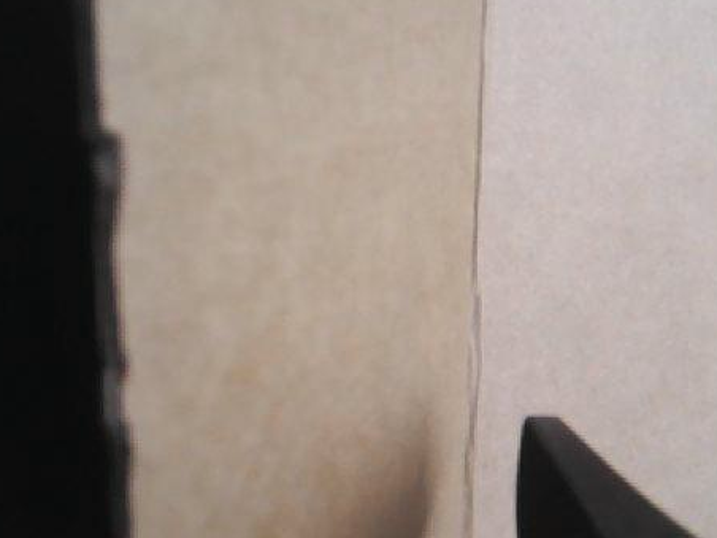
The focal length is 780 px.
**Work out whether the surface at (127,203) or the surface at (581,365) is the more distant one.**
the surface at (581,365)

